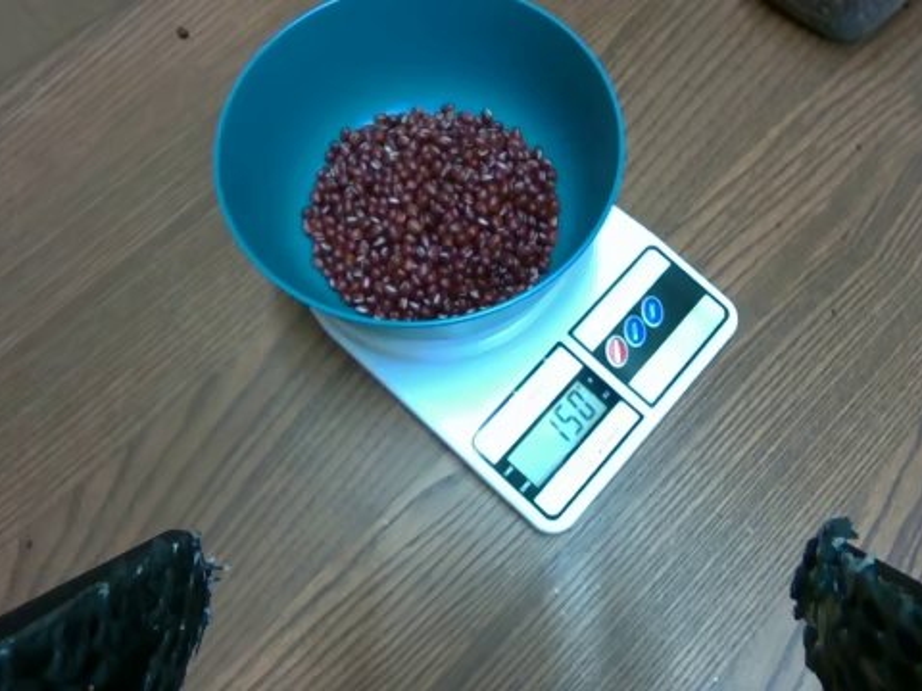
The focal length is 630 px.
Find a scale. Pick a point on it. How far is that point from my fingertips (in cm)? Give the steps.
Where the fingertips would meet: pixel (505, 567), depth ~ 9.5 cm
Scale: pixel (544, 392), depth ~ 30.4 cm
Ahead = object depth - fingertip depth = 30.4 - 9.5 = 20.9 cm
Right of the fingertips ~ 1.7 cm
Down from the fingertips ~ -1.2 cm
Total distance = sqrt(ahead**2 + right**2 + down**2) = sqrt(20.9**2 + 1.7**2 + (-1.2)**2) = 21.0 cm
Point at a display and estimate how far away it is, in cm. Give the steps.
Position in the image: (575, 413)
Edges: (522, 473), (593, 393)
Apparent span = sqrt((593 - 522)**2 + (473 - 393)**2) = 107 px
True span ~ 5.2 cm
Depth = focal length * true span / apparent span = 630 * 5.2 / 107 = 30.6 cm
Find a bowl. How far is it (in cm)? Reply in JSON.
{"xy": [375, 56], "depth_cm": 30.2}
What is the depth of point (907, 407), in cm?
32.1
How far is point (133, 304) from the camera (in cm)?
34.4
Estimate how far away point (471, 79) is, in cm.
31.7
